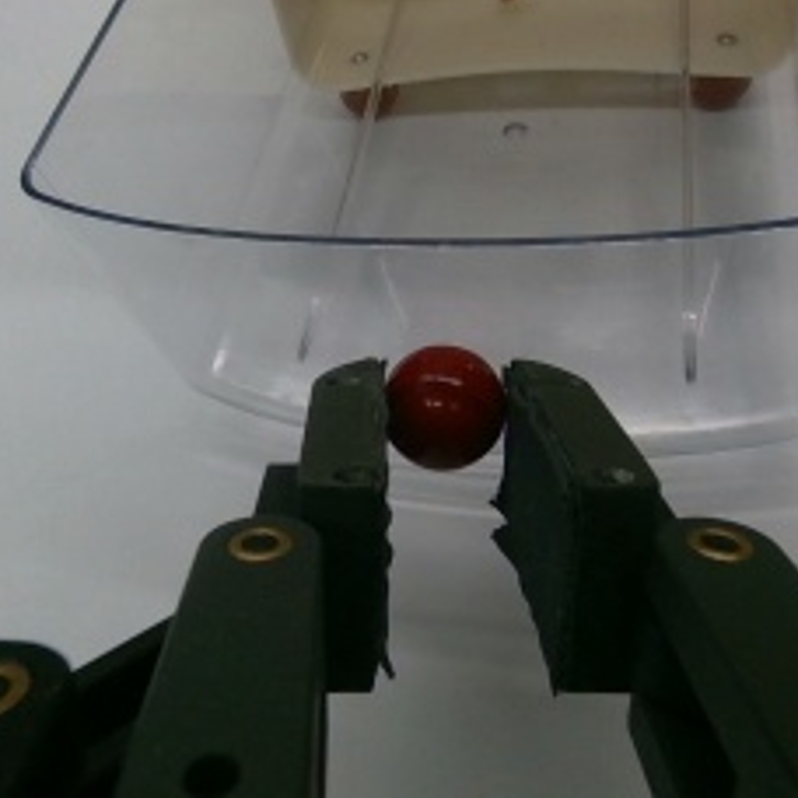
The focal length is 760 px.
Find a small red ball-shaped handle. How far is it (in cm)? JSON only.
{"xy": [446, 407], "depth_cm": 9.5}
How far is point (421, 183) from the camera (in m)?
0.201
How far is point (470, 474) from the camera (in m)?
0.146
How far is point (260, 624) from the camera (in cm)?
6.0
